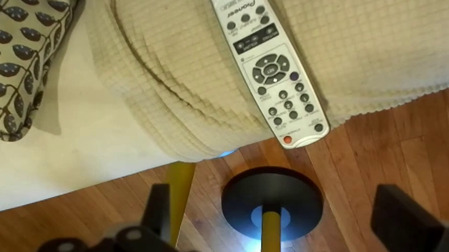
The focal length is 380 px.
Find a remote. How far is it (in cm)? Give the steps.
Position in the image: (271, 69)
Endpoints: (238, 67), (290, 42)
Size in pixels = sqrt((290 - 238)^2 + (67 - 42)^2) = 58 px
Physical size ≈ 4.4 cm
Depth = focal length * physical size / size in pixels = 380 * 4.4 / 58 = 28.8 cm
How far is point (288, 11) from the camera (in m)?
0.295
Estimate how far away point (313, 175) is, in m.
1.194
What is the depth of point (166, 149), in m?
0.388
